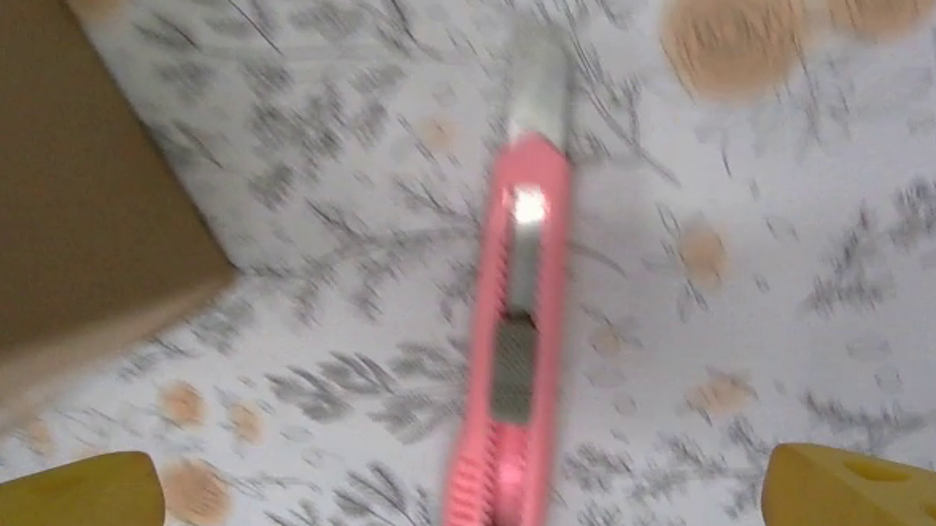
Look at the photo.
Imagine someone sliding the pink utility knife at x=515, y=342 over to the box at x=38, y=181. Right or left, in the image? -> left
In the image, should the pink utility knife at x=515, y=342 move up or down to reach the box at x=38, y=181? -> up
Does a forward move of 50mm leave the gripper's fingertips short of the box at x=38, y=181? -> Yes.
